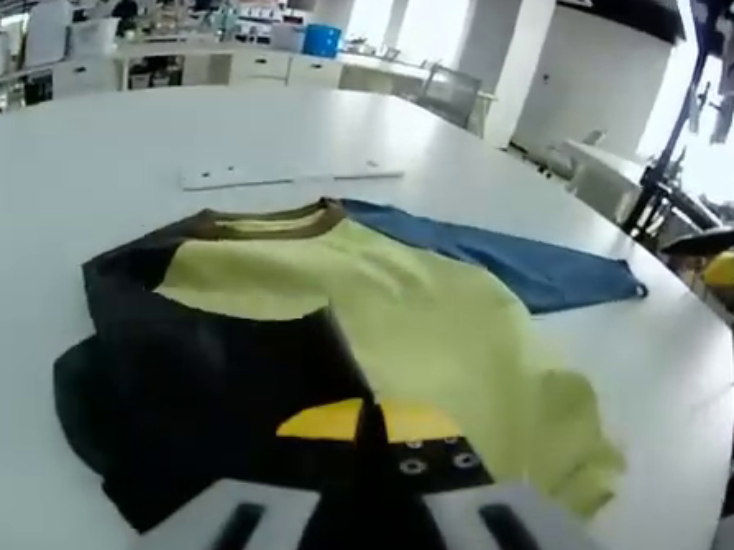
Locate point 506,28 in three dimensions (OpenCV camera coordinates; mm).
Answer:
(1694, -2945, 3135)

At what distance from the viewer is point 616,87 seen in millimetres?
3183

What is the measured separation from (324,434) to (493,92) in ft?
14.649

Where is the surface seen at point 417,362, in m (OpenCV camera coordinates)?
(0.032, 0.055, 0.213)

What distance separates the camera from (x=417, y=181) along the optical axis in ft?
1.531

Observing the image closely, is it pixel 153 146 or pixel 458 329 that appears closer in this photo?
pixel 458 329

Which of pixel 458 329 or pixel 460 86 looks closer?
pixel 458 329

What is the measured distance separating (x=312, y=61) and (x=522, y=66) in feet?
10.004

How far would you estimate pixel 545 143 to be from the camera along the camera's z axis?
4241mm

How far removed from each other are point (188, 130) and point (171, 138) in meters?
0.043

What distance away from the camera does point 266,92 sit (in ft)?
2.447

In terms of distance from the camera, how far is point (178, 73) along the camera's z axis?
3475 mm

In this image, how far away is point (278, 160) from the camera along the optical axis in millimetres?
416

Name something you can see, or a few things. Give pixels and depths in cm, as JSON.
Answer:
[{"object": "blue strip", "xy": [519, 266], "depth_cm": 33.8}, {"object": "yellow-and-black garment", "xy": [371, 348], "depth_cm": 21.3}]

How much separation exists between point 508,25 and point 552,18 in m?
1.283

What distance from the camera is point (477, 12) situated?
10.923 feet

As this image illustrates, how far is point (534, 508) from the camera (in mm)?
56

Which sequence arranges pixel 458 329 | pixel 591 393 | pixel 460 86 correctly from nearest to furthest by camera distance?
pixel 591 393 < pixel 458 329 < pixel 460 86
